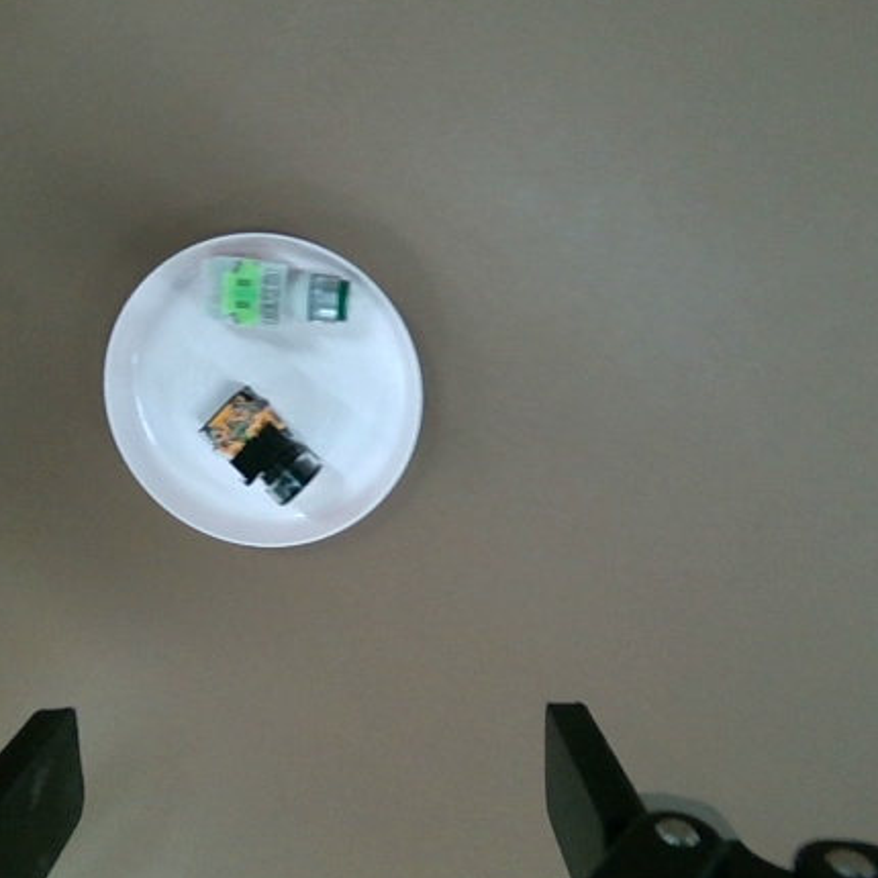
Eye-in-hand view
Check the distance from my fingertips to the plate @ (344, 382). No need to be exact.
about 309 millimeters
